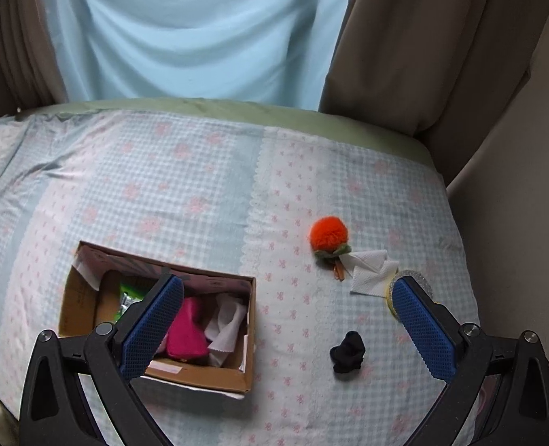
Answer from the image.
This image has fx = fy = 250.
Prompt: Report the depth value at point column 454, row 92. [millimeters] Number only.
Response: 523

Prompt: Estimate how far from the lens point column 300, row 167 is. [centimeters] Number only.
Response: 58

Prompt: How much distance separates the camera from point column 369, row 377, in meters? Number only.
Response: 0.36

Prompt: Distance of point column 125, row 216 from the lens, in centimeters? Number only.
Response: 47

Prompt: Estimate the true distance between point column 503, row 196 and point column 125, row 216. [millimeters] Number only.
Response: 999

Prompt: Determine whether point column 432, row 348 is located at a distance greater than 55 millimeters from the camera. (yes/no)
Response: Yes

